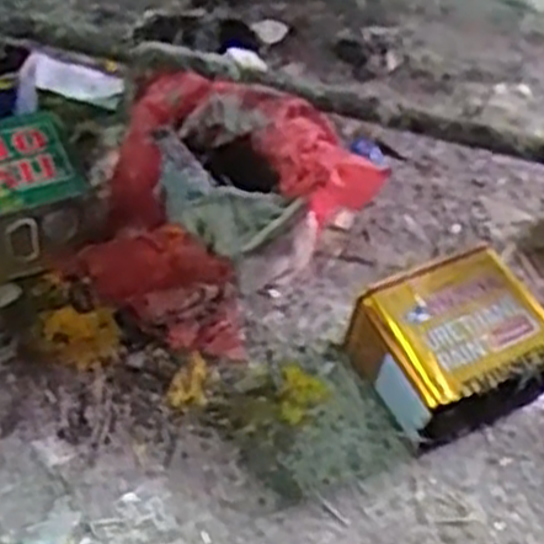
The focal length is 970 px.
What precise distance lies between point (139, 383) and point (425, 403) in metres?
0.287

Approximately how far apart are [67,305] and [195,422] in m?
0.199

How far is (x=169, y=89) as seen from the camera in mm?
1054

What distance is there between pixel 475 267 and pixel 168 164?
1.070 ft

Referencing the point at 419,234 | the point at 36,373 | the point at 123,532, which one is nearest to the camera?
the point at 123,532

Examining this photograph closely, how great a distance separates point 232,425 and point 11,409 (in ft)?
0.710

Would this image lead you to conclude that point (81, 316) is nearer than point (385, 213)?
Yes

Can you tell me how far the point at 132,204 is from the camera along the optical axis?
1075 mm

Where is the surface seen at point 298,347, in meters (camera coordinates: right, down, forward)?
(0.028, 0.080, 1.028)

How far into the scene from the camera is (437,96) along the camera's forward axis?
4.358 feet

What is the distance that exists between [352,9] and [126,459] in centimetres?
82.1

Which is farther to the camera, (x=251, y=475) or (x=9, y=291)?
(x=9, y=291)

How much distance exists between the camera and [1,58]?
108.7 cm

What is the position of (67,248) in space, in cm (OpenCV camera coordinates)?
(-22.1, -2.6, 104.9)

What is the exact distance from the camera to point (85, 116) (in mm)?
1213

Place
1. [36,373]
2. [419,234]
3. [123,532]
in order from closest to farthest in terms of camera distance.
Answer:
[123,532], [36,373], [419,234]

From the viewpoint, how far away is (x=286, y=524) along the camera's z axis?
88.7 centimetres

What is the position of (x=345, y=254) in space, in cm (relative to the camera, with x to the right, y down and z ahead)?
(8.4, -2.0, 112.3)

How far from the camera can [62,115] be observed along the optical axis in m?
1.189

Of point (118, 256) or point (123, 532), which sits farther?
point (118, 256)

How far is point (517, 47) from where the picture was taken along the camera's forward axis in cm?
145.4

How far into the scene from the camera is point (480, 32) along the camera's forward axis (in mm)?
1468

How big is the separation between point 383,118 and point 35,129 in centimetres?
36.5
